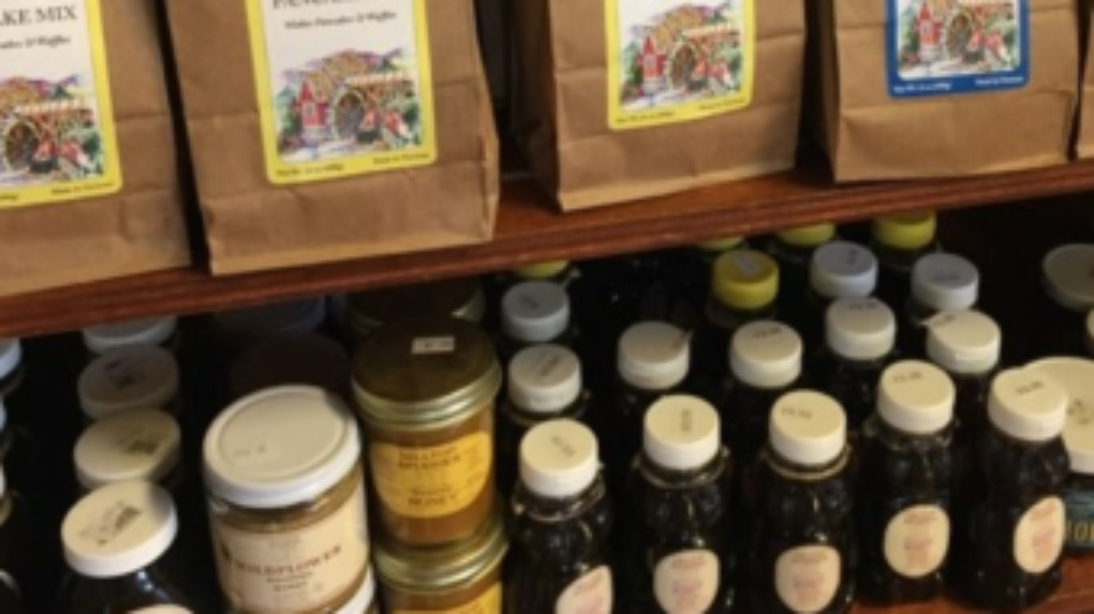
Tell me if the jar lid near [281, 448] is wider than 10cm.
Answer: No.
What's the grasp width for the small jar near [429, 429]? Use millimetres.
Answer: 61
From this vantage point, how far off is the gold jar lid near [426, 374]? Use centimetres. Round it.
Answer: 104
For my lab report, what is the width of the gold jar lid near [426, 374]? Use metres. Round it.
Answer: 0.07
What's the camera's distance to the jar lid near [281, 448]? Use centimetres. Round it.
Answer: 101
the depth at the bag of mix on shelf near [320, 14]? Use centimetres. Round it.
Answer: 95
